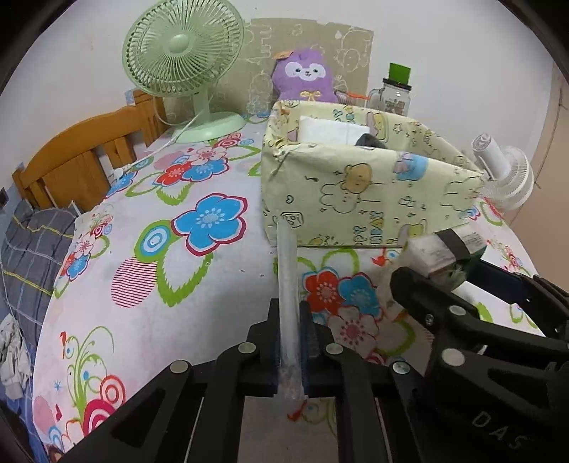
camera proximity the spot at pixel (405, 327) vs the spot at pixel (228, 373): spot at pixel (228, 373)
the spot at pixel (184, 177) range from camera (centimeters): 28.8
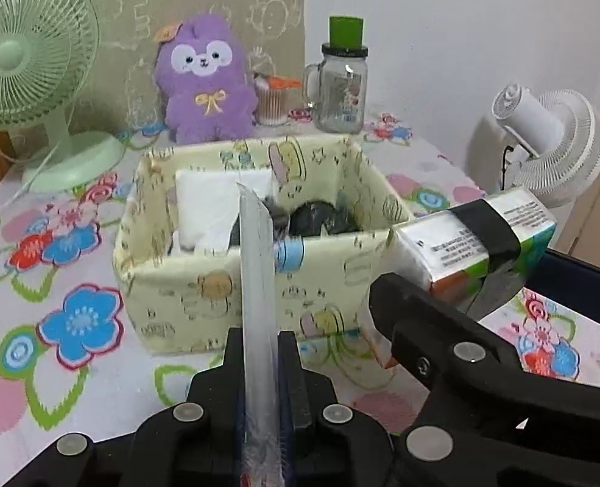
camera proximity the spot at pixel (523, 213) vs the spot at pixel (516, 321): spot at pixel (523, 213)
the spot at pixel (341, 164) range from camera (centimeters): 35.5
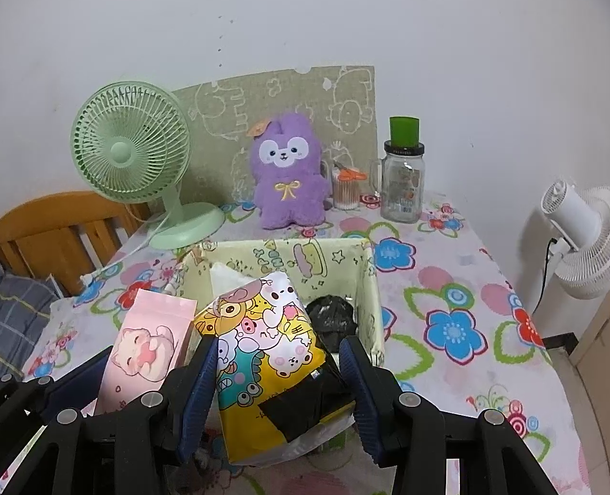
camera proximity the spot at pixel (52, 390) vs the spot at pixel (394, 201): spot at pixel (52, 390)
the spot at pixel (181, 57) range from camera (centimeters): 49.1
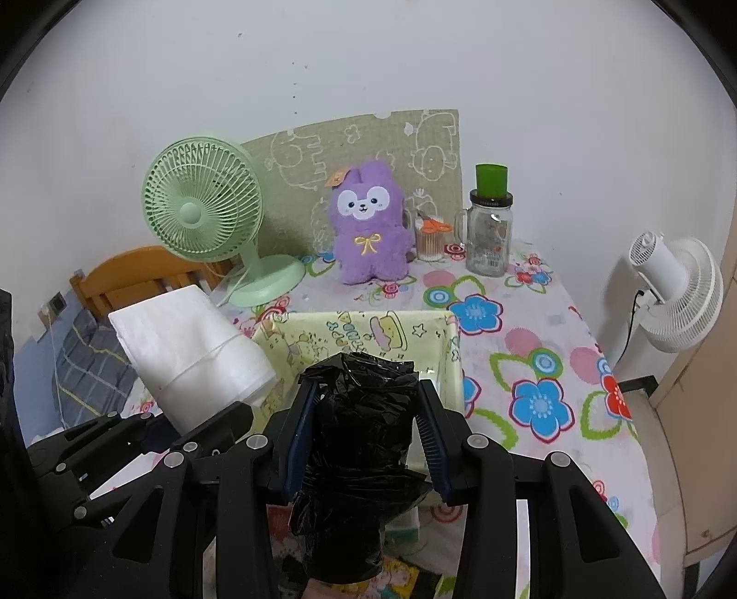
camera proximity the spot at pixel (348, 156) vs the spot at pixel (413, 82): spot at pixel (413, 82)
the spot at pixel (584, 452) range from camera (centimeters): 20.3
